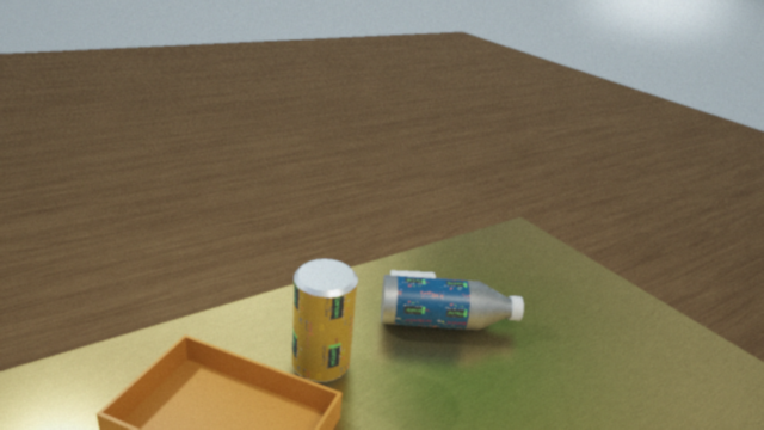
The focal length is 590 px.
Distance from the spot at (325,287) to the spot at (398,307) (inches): 5.7 inches
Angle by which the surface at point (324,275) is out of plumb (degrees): 90°
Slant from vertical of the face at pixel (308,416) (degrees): 90°
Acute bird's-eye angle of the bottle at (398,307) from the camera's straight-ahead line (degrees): 87°
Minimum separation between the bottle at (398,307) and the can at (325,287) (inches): 2.3 inches
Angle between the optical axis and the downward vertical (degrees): 62°
